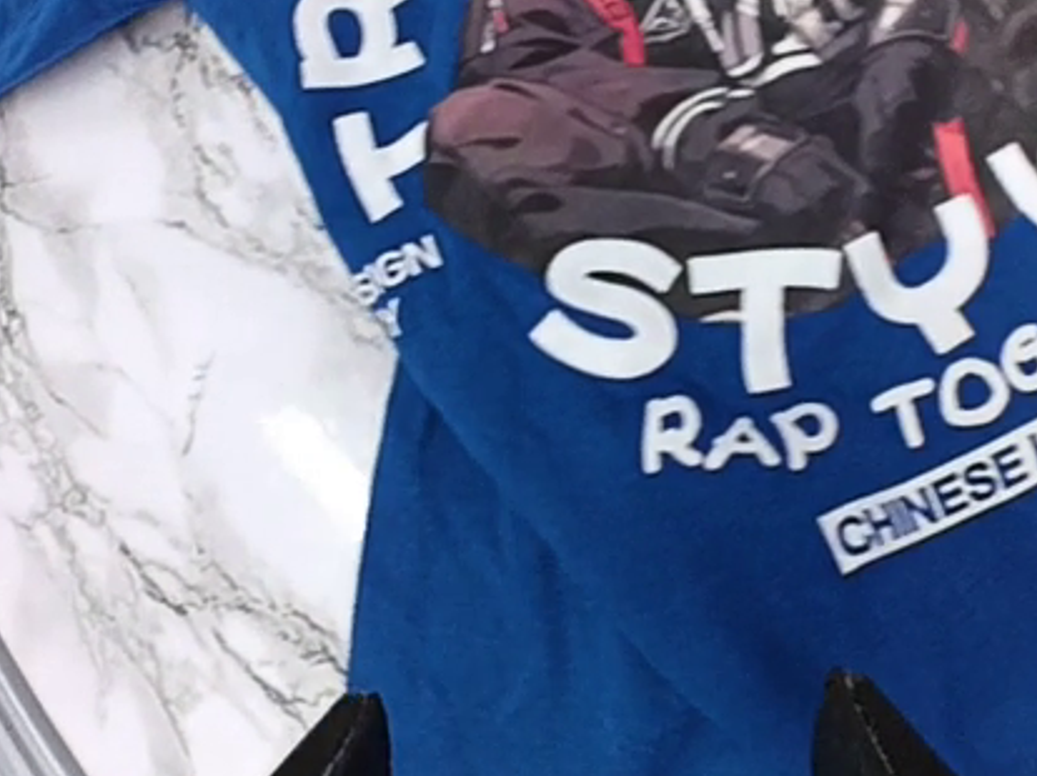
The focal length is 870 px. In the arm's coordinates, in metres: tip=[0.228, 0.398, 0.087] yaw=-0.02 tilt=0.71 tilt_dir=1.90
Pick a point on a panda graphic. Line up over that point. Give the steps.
Panda graphic: pixel (762, 26)
Going straight down, the gripper lands at: (692, 629)
Error right in the image ≈ 0.020 m
Error up in the image ≈ 0.126 m
Image right, in the arm's axes = (cos(yaw), sin(yaw)) = (cos(-0.02), sin(-0.02)) = (1.000, -0.020)
Image up, in the arm's axes = (-sin(yaw), cos(yaw)) = (0.020, 1.000)
Move = error right · image right + error up · image up = 0.020 · (1.000, -0.020) + 0.126 · (0.020, 1.000) = (0.023, 0.126) m
Target = tip + move = (0.228, 0.398) + (0.023, 0.126) = (0.251, 0.524) m
Distance to move = √(0.023² + 0.126²) = 0.128 m
Lined up already (within 0.02 m)? 0.128 ≥ 0.02, so no
